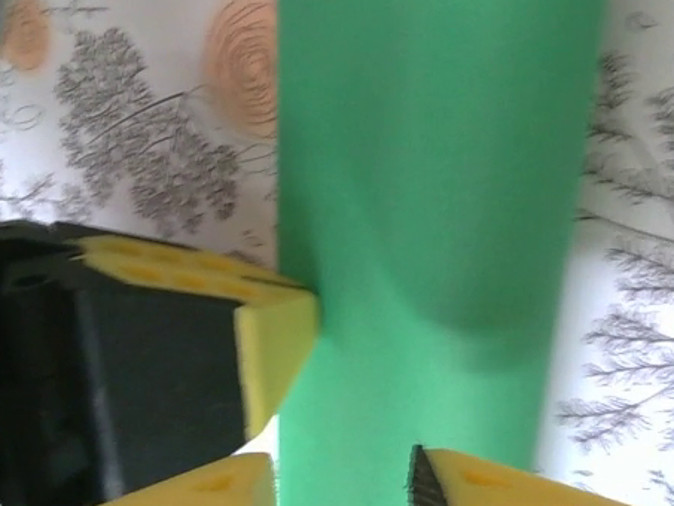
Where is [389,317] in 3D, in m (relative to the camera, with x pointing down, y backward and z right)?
(0.016, -0.143, 0.013)

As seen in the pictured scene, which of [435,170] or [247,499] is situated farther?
[435,170]

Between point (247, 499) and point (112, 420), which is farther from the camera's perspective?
point (112, 420)

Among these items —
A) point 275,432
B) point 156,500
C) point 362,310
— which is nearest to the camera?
point 156,500

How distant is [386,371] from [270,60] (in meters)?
0.089

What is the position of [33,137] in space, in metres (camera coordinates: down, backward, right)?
(-0.043, -0.218, -0.114)

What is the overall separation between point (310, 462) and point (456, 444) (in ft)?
0.200

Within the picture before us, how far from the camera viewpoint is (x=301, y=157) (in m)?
0.159

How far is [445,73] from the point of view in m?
0.114

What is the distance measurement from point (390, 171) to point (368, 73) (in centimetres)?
2.5

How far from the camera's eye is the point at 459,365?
129mm

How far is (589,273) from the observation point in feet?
0.421

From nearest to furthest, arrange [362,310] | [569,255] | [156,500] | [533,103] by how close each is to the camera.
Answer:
[156,500], [533,103], [569,255], [362,310]

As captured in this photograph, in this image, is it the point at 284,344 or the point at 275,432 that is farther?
the point at 275,432

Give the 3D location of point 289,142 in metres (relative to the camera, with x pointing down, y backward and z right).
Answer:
(-0.030, -0.160, -0.013)

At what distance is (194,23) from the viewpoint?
0.551ft

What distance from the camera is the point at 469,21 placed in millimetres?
108

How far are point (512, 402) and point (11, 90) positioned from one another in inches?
8.19

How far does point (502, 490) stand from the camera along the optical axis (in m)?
0.074

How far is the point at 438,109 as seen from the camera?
117 millimetres

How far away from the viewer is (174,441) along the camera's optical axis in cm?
13.0

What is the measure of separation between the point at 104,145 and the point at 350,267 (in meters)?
0.103

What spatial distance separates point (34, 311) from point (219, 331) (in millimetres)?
37
